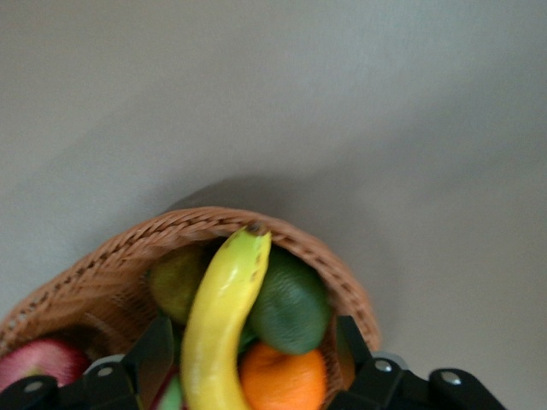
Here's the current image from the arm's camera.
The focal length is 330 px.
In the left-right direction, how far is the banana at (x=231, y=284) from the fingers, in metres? Left: 0.016 m
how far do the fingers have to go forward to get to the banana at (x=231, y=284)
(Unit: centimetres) 4.4 cm
